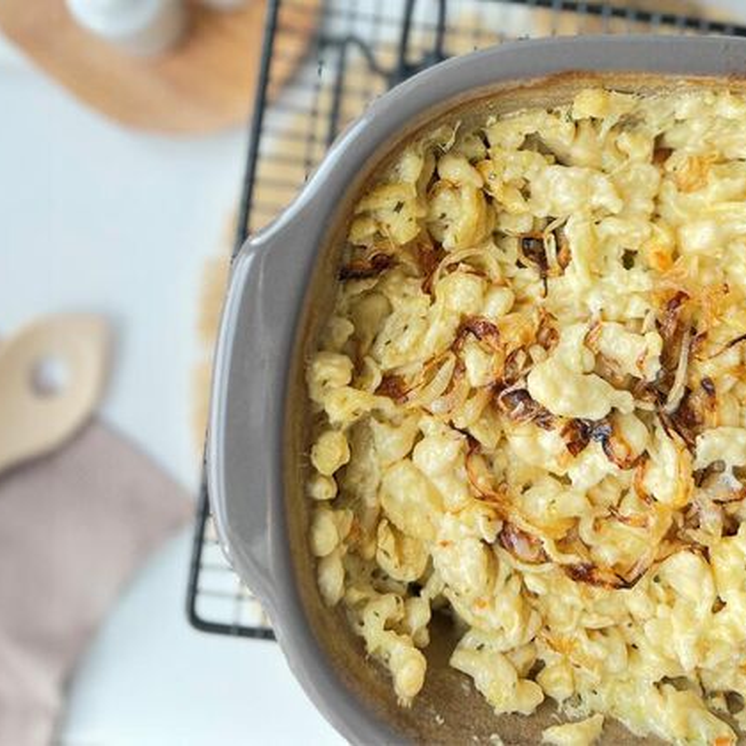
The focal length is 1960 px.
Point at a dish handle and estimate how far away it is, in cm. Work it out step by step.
Position in the image: (256, 404)
Endpoints: (267, 230), (270, 617)
Size in pixels = √((270 - 267)² + (617 - 230)²) = 387 px
True size ≈ 10.0 cm
Distance = focal length × true size / size in pixels = 1960 × 10.0 / 387 = 50.6 cm
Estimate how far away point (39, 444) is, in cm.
73.0
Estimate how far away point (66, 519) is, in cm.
73.3
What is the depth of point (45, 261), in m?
0.738
